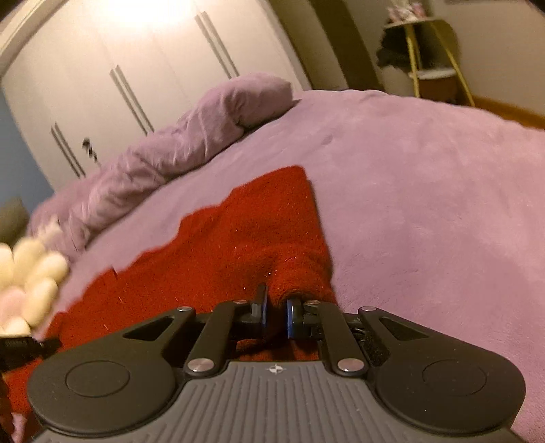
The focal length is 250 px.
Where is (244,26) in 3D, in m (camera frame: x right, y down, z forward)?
(-0.245, -1.543, 1.445)

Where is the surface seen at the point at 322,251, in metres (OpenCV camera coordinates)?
(0.032, 0.015, 0.178)

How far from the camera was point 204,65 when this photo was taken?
61.84 inches

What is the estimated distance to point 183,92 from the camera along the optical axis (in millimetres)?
1652

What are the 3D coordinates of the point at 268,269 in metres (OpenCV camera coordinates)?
(-0.005, 0.024, 0.155)

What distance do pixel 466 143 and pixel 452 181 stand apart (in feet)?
0.258

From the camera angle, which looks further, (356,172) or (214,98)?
(214,98)

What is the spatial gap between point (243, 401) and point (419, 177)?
0.761 ft

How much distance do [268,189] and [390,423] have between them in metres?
0.234

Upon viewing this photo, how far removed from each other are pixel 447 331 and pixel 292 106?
769 millimetres

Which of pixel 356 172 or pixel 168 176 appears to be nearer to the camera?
pixel 356 172

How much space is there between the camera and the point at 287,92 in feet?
2.296

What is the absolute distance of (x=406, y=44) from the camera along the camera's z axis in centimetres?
129.4

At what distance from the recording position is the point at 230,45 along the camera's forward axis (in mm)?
1517

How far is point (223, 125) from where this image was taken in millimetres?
671

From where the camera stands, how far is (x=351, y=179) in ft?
0.852

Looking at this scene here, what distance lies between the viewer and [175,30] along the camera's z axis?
136.2cm

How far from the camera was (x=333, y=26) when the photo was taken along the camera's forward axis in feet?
7.915

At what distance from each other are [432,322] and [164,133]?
86.9 centimetres

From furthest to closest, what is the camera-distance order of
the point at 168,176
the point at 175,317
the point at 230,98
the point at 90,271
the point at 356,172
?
1. the point at 168,176
2. the point at 230,98
3. the point at 90,271
4. the point at 356,172
5. the point at 175,317

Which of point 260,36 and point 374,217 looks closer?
point 374,217

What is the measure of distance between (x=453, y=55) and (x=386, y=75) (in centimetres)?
64.5

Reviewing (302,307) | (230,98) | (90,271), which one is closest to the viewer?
(302,307)
